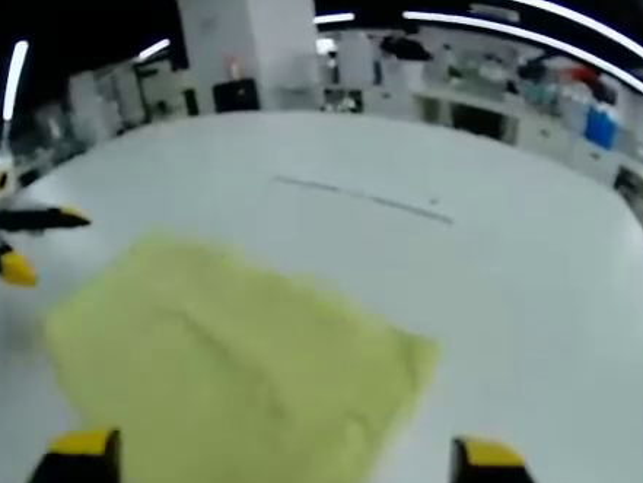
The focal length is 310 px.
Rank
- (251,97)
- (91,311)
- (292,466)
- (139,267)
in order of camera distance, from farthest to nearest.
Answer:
(251,97) → (139,267) → (91,311) → (292,466)

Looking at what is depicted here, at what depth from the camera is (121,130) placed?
467.2cm

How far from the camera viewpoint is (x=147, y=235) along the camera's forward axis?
37.9cm

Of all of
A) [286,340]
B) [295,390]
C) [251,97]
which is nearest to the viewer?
[295,390]

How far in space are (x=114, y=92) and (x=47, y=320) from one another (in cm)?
619.7

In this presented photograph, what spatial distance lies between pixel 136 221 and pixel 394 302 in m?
0.402

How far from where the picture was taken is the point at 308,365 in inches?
7.84

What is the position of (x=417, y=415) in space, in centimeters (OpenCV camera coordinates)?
(6.5, 10.6, 16.6)

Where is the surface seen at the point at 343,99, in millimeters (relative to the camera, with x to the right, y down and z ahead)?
(271, -1532, 3062)

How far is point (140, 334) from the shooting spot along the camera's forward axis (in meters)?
0.225

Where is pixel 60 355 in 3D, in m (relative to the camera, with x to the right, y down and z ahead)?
(-0.249, 0.099, 0.200)

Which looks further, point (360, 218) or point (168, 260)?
point (360, 218)

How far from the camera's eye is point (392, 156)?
59.6 centimetres

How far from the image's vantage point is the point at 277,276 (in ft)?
0.930

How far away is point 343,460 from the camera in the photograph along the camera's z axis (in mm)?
142

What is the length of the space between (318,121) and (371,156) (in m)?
0.406

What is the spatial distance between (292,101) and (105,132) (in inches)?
156.86

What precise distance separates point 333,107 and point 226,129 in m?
2.492

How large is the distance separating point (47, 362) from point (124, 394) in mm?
119

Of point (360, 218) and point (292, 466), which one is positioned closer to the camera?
point (292, 466)

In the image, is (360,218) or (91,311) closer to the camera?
(91,311)

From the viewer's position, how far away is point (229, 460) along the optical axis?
0.140 metres

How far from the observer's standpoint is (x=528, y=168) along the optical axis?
59.9 centimetres
